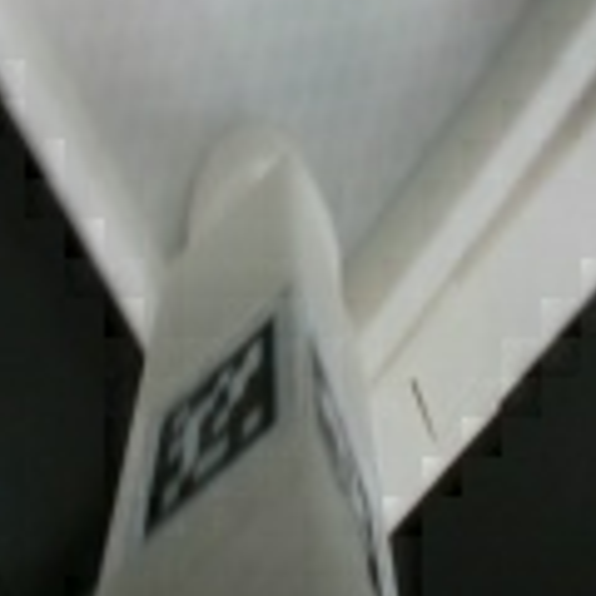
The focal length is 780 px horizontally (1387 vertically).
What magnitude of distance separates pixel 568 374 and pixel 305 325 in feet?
0.456

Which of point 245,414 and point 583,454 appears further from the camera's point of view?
point 583,454

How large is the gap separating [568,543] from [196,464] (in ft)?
0.546

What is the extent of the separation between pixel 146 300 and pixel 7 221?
44 millimetres

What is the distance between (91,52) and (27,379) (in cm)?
4.9

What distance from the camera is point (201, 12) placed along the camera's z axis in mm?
186

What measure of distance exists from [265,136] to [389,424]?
0.048 m

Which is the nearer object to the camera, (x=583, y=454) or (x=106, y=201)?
(x=106, y=201)

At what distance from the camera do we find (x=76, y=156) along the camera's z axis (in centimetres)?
16.2

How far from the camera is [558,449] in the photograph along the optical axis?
224 mm

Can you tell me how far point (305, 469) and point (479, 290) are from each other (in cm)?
10.2

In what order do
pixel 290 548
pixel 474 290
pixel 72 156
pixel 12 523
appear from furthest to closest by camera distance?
1. pixel 12 523
2. pixel 474 290
3. pixel 72 156
4. pixel 290 548

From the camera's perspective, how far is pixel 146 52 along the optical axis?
0.185 m

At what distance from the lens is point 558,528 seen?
229 mm

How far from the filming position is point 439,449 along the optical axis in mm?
187

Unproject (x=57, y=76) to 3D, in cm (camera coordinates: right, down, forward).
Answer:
(-5.2, -2.7, 17.0)

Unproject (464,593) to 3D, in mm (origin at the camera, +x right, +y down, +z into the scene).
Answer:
(48, 48, 228)

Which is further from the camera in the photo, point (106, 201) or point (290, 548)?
point (106, 201)

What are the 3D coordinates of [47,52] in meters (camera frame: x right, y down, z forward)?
(-0.055, -0.030, 0.173)

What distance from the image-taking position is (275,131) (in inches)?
7.48

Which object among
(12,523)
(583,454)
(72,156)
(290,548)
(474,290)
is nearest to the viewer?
(290,548)

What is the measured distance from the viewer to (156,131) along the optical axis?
18.9cm

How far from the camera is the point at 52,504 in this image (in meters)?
0.203
